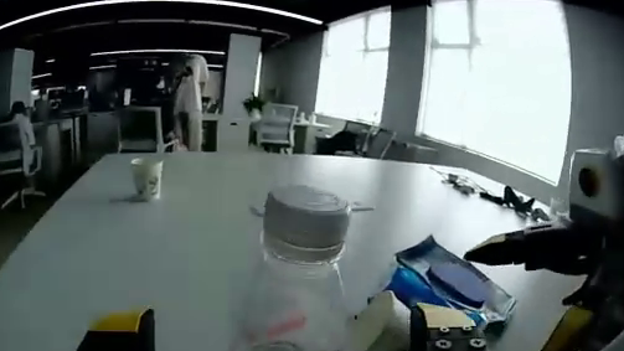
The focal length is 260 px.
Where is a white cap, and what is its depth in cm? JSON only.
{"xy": [307, 218], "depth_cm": 8.4}
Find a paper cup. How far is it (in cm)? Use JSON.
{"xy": [147, 169], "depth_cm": 48.2}
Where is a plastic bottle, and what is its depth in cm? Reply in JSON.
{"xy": [290, 315], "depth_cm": 9.5}
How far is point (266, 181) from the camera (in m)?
0.714
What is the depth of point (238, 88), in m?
5.287
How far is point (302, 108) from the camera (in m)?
4.883
